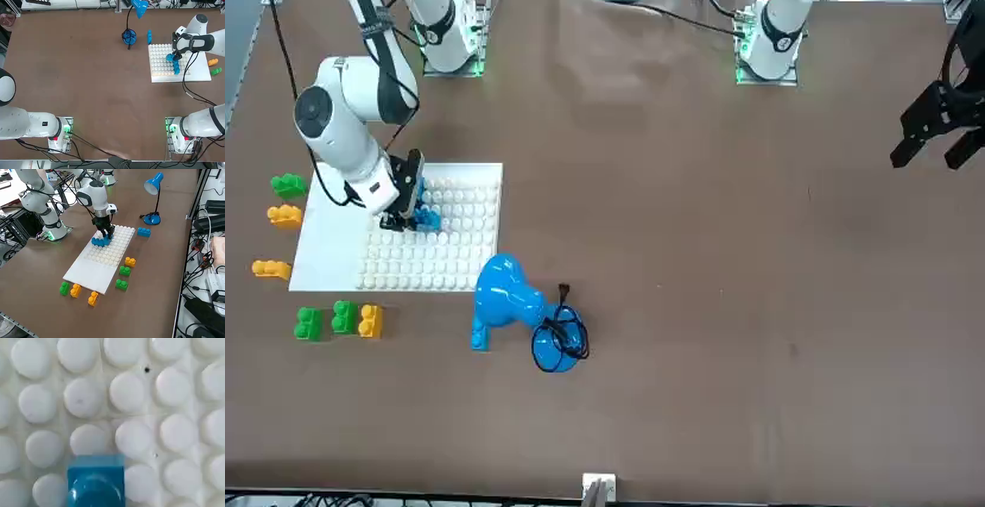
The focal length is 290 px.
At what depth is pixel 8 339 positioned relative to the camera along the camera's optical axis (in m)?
0.21

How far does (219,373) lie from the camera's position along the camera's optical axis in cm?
19.9

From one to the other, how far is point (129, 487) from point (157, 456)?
0.102 feet

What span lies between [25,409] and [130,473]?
8.5 cm

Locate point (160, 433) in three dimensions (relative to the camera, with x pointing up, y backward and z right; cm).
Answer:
(-0.8, -20.2, 3.4)

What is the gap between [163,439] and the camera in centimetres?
20.1

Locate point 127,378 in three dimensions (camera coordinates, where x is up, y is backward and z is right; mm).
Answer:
(29, -202, 10)

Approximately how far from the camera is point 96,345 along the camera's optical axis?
208 mm

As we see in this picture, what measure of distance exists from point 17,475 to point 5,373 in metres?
0.07

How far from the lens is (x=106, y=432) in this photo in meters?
0.21

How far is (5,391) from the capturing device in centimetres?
20.9

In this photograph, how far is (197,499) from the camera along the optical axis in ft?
0.68

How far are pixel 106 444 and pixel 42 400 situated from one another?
0.05 m

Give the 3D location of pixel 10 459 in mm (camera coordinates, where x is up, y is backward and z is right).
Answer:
(-26, -204, -72)

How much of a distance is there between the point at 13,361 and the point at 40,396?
2.9cm

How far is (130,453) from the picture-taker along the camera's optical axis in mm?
202

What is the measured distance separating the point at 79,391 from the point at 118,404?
0.03 m

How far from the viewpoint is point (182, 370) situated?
0.20 m
